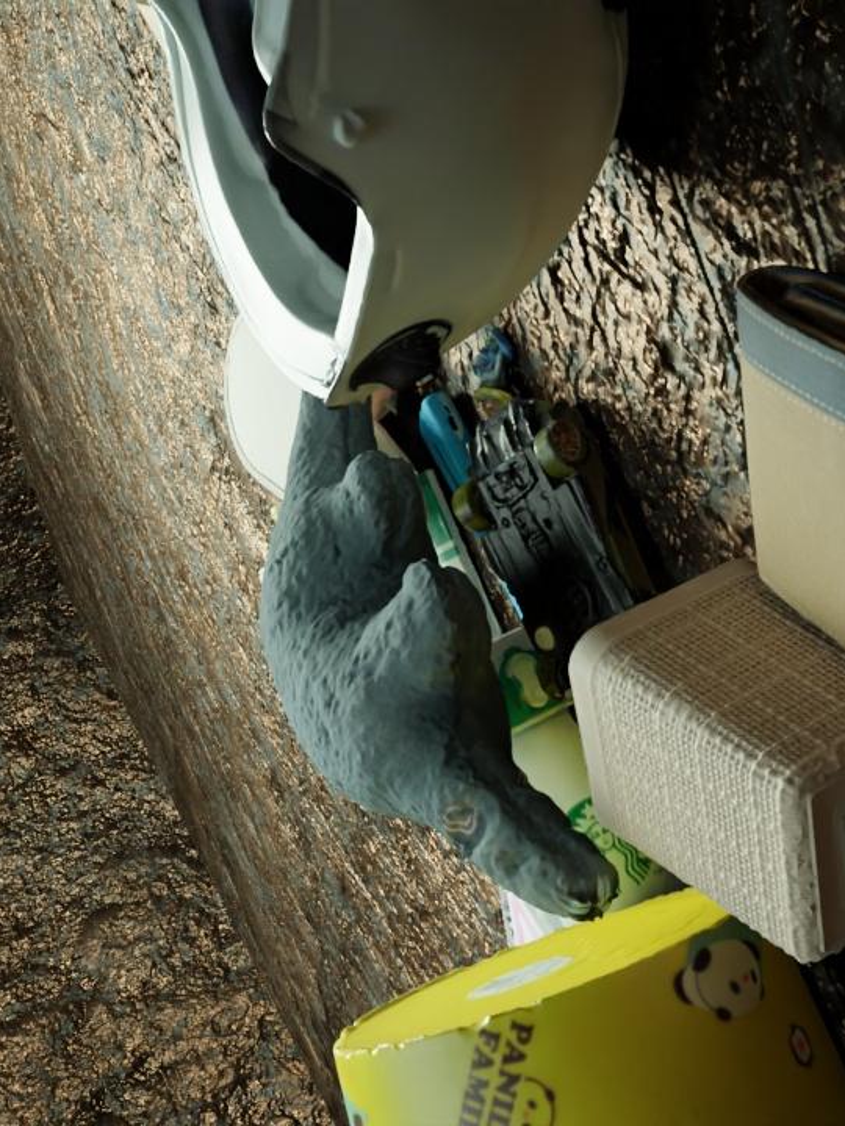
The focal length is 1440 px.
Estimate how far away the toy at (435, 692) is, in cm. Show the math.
Edge pixels: (305, 397), (563, 916)
Physical span ≈ 26.3 cm
Span in the image = √((563 − 305)² + (916 − 397)²) = 580 px
Depth = focal length × physical span / span in the image = 1440 × 26.3 / 580 = 65.3 cm
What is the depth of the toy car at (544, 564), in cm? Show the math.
Edge pixels: (517, 397), (562, 694)
Physical span ≈ 13.2 cm
Span in the image = √((562 − 517)² + (694 − 397)²) = 300 px
Depth = focal length × physical span / span in the image = 1440 × 13.2 / 300 = 63.4 cm
